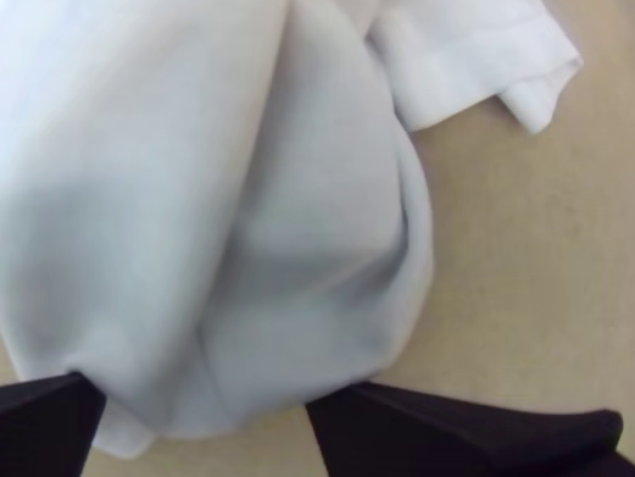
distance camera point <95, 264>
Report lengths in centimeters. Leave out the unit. 8
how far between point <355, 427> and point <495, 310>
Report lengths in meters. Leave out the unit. 0.10
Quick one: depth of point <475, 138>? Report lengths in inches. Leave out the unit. 6
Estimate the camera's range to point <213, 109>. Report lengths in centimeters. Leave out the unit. 8
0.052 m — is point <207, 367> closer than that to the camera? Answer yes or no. no
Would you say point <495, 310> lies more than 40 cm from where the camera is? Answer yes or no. no
